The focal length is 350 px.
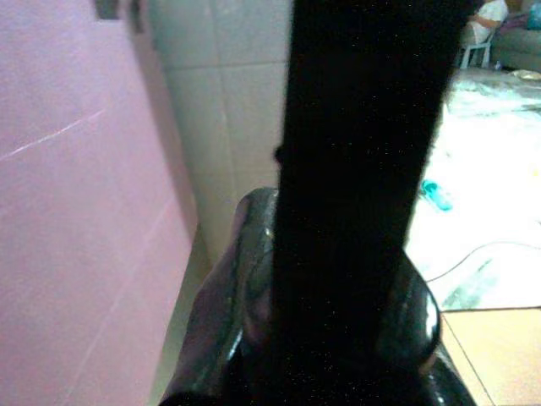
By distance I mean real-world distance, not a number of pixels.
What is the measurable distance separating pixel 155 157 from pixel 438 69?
0.517 m

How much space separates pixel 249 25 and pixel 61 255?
572mm

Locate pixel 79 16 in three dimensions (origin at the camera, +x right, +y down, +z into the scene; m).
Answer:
(-0.199, -0.190, 0.352)

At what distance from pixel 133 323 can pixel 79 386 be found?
103 millimetres

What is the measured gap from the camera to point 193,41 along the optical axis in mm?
695

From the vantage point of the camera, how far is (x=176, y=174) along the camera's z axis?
61.9 cm

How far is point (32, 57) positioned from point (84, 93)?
6.7 centimetres

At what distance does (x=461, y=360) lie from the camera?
3.038 ft

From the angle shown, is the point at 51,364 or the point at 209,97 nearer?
the point at 51,364

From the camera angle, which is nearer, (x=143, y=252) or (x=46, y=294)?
(x=46, y=294)

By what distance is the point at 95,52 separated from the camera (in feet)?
1.228

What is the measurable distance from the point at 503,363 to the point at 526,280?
36.8 centimetres

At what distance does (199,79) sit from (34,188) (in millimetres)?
535

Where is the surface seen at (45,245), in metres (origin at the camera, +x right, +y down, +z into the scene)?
(-0.176, 0.034, 0.264)

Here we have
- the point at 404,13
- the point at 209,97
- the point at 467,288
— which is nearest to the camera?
the point at 404,13

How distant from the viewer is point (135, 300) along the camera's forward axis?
1.310ft

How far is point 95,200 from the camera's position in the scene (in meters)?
0.340

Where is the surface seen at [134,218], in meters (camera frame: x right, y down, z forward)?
(-0.170, 0.021, 0.425)

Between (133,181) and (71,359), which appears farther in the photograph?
(133,181)

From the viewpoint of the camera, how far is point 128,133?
43.5 cm

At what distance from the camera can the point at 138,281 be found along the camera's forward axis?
0.412m

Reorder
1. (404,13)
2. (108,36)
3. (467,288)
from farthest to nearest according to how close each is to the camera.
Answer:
(467,288), (108,36), (404,13)

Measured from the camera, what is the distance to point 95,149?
35.1 centimetres
